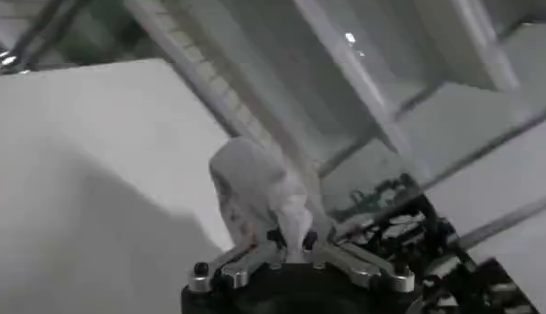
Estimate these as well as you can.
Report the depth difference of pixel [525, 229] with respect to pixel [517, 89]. approximately 0.865 m
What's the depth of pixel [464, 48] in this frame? approximately 0.994 m
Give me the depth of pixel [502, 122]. approximately 0.873 m
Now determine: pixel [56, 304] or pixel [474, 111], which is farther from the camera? pixel [474, 111]
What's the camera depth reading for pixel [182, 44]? approximately 0.902 m
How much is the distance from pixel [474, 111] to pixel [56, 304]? approximately 1.161 m
